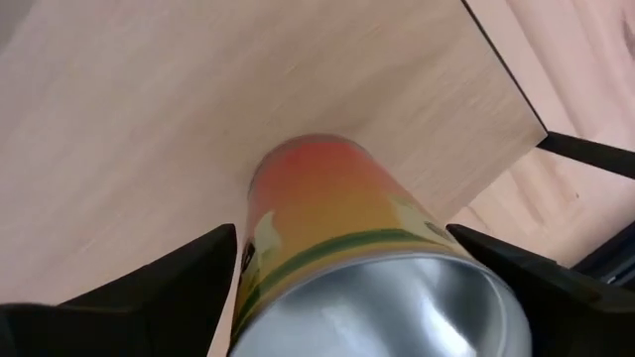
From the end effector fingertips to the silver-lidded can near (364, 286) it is 4 centimeters.
